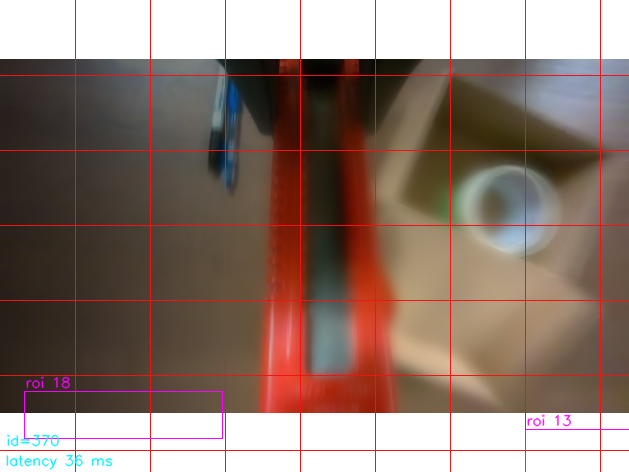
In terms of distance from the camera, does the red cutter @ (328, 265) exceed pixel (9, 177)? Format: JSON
{"result": false}
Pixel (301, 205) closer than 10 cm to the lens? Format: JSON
{"result": true}
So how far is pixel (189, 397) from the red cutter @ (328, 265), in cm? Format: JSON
{"result_cm": 42.5}
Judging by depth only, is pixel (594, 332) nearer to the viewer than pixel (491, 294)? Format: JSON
{"result": false}
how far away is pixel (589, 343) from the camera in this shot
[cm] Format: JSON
{"result_cm": 43.7}
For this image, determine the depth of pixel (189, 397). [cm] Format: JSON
{"result_cm": 40.4}
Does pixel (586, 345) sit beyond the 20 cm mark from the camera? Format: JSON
{"result": true}
